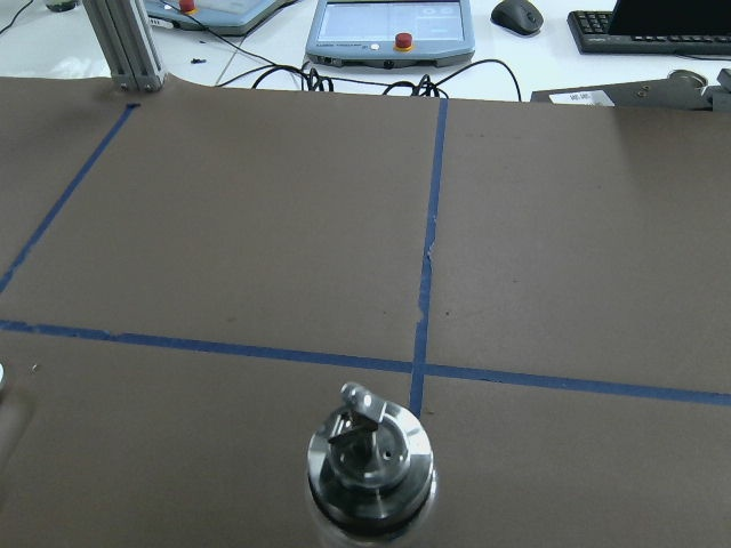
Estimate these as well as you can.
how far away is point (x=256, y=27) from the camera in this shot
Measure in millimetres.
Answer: 1044mm.
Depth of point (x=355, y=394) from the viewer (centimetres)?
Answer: 18.4cm.
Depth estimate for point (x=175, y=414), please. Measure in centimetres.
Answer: 40.6cm.
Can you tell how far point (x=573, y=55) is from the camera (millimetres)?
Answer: 946mm.
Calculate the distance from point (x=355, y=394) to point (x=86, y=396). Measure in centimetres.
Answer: 32.4cm.
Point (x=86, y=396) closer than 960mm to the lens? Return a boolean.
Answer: True
